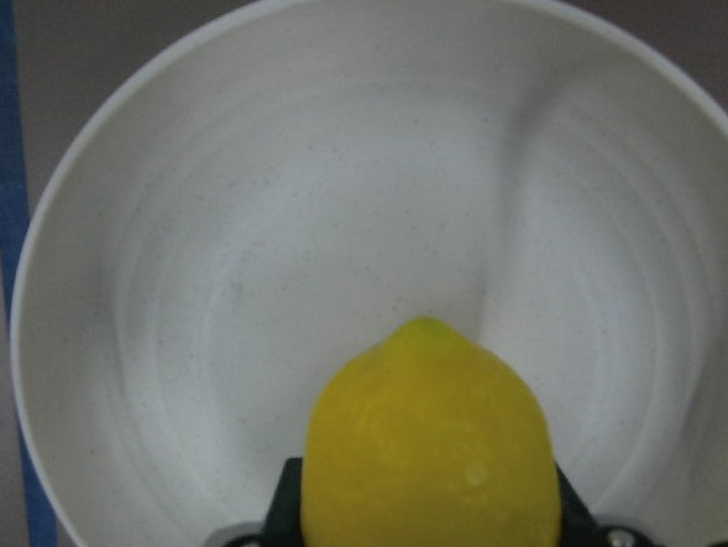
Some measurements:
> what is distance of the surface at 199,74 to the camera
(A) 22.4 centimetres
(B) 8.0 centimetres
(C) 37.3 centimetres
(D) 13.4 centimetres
(D)
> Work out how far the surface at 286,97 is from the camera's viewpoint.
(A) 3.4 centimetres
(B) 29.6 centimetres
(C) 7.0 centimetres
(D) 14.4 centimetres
(D)
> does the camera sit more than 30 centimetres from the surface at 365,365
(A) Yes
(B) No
(B)
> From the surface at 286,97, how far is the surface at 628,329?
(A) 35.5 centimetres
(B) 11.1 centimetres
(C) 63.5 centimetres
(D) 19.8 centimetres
(B)
